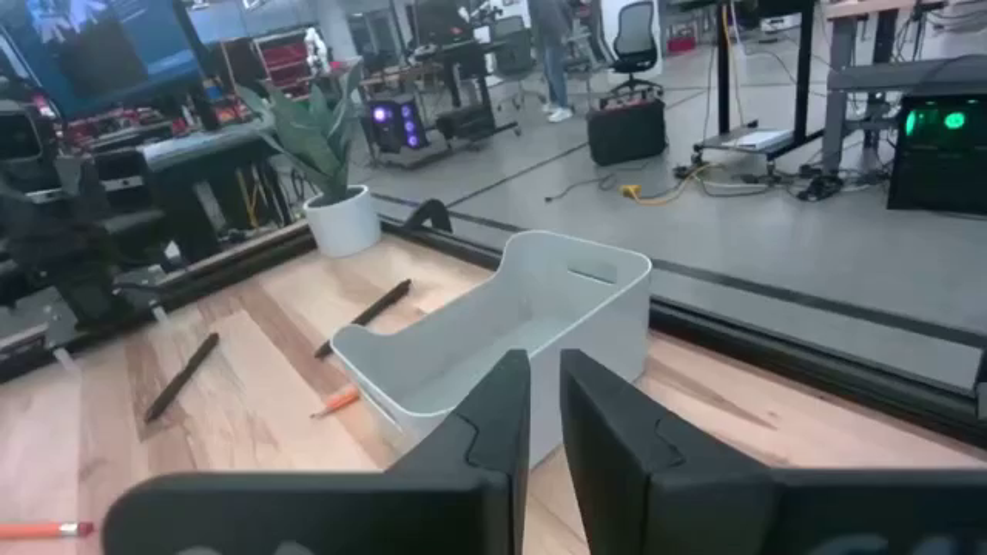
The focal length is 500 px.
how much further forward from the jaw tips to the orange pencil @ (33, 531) Around 16.5 cm to go.
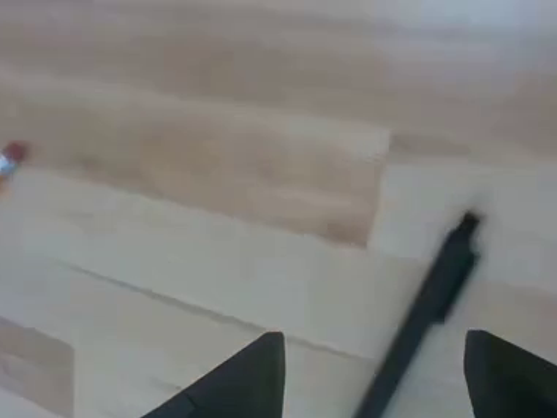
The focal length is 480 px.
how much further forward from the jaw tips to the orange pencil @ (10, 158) Around 14.0 cm to go.
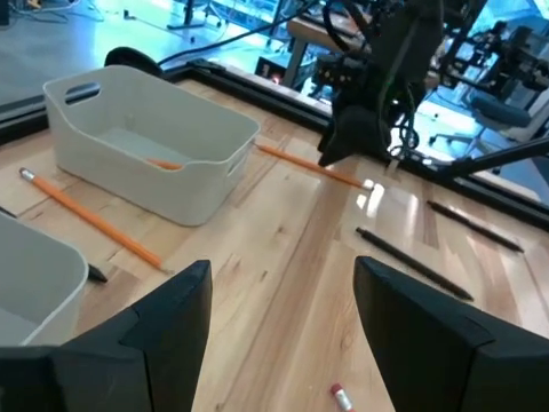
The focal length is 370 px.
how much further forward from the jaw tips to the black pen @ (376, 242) Around 30.1 cm to go.
